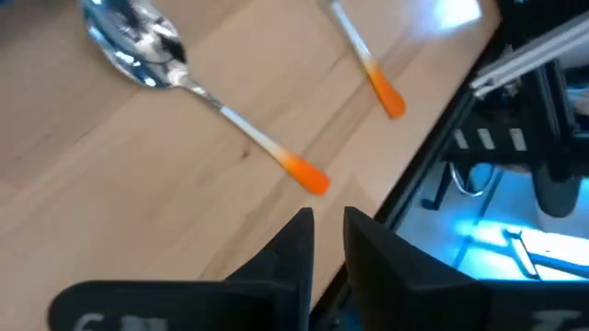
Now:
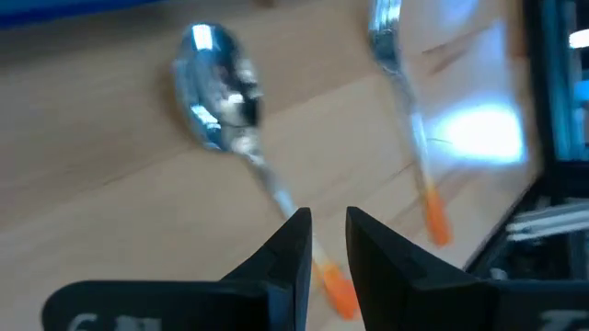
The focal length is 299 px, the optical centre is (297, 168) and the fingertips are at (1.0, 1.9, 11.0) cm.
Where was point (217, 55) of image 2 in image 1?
[110, 2]
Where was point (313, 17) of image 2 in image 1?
out of view
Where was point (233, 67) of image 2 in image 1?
[131, 8]
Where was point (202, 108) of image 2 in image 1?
[118, 51]
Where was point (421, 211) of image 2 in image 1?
[371, 89]
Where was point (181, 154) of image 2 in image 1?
[128, 98]
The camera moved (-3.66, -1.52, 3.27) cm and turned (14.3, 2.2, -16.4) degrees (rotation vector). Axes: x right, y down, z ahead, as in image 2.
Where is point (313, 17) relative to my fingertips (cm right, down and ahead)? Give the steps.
Match in image 1: out of view, so can't triangulate
Depth by eye ~ 15.9 cm
Right of the camera ~ 0.9 cm
Down from the camera ~ -8.2 cm
From the fingertips = (right, down, depth) - fingertips = (0.9, -8.2, 15.9) - (1.0, 1.9, 11.0) = (-0.1, -10.1, 4.9) cm
Between the fingers? no
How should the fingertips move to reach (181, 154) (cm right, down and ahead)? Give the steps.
Match in image 1: (128, 98)
Lens distortion: small
Without the rotation = (128, 98) rotated by (-14.3, -2.2, 16.4) degrees = (137, 127)
Shift in x = 137 - 181 = -44 px
Pixels from centre = 137 - 297 = -160 px
Depth = (focal length * move right - pixels from centre * move ahead) / shift = (299 * (-3.66) - (-160) * 3.27) / (-44) = (-1094.34 - (-523.2)) / (-44) = -571.14 / (-44) = 13.0 cm
Right of the camera = (x - centre x) * depth / focal length = (181 - 297) * 13.0 / 299 = -5.0 cm
Down from the camera = (y - centre y) * depth / focal length = (154 - 168) * 13.0 / 299 = -0.6 cm
From the fingertips = (right, down, depth) - fingertips = (-5.0, -0.6, 13.0) - (1.0, 1.9, 11.0) = (-6.0, -2.5, 2.0) cm
Between the fingers? no
